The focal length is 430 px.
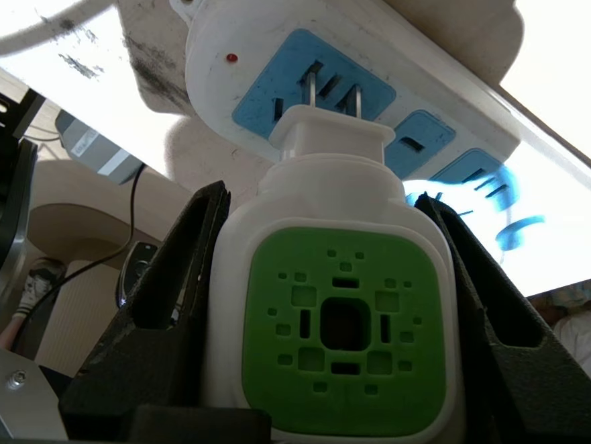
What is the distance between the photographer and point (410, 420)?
0.072 meters

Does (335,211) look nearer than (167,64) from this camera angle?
Yes

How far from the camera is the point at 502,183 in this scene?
0.476ft

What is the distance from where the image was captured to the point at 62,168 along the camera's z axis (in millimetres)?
1260

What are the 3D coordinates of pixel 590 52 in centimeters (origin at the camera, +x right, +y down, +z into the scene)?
(9.5, -5.4, 14.1)

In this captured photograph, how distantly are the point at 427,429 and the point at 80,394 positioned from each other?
0.184 feet

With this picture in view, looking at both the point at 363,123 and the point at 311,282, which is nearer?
the point at 311,282

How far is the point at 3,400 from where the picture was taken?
268mm

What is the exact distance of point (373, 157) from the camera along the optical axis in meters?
0.104

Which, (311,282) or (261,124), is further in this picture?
(261,124)

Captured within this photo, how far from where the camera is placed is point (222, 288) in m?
0.080

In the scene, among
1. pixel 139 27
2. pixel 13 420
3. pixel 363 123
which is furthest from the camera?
pixel 13 420

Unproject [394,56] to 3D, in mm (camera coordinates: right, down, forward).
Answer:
(25, -42, 111)

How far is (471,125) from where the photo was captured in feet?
0.416

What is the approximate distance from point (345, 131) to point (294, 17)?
0.097 ft

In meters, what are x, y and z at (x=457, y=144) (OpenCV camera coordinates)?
(0.049, -0.024, 0.132)

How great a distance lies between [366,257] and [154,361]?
0.134 feet

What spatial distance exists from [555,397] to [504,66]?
0.113 meters

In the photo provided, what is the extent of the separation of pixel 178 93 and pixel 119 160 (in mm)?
794

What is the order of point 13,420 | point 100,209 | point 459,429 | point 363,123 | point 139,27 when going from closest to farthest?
point 459,429 < point 363,123 < point 139,27 < point 13,420 < point 100,209

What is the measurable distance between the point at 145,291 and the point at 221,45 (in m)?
0.063

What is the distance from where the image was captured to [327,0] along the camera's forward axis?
0.102 meters

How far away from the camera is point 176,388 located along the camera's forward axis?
69 millimetres
